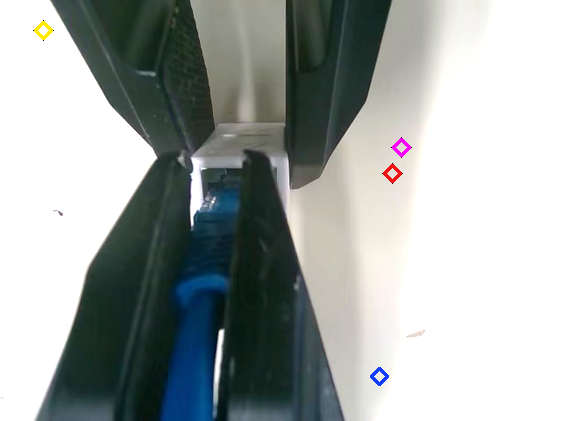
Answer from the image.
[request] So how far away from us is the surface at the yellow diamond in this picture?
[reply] ~0.091 m
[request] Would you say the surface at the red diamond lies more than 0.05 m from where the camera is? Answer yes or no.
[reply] Yes
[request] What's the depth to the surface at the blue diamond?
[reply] ~0.126 m
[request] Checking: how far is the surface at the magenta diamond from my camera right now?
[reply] ~0.101 m
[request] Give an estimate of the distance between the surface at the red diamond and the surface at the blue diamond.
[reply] ~0.076 m
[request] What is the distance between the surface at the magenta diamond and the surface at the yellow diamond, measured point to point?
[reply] ~0.104 m
